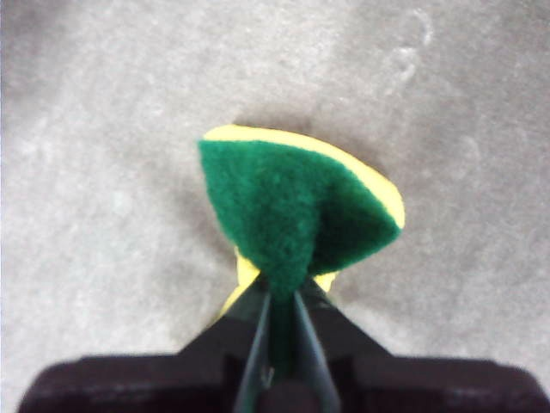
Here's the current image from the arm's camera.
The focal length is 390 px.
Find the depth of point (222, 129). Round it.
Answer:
Around 14 cm.
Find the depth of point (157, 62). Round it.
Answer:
Around 14 cm.
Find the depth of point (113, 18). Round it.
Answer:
Around 14 cm.
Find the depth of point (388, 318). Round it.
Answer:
Around 14 cm.
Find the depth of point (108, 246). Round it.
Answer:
Around 14 cm.
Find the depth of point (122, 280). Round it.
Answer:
Around 15 cm.
